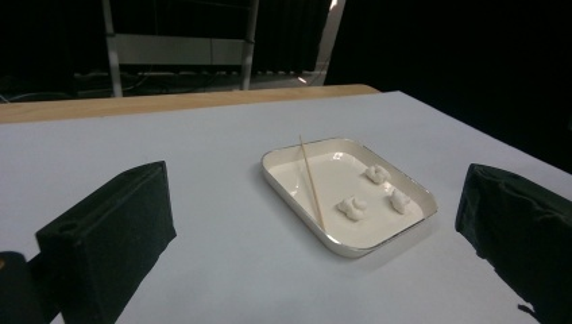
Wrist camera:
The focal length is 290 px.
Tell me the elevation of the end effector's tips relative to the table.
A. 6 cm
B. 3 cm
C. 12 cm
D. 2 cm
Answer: C. 12 cm
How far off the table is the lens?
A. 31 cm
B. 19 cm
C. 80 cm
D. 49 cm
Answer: B. 19 cm
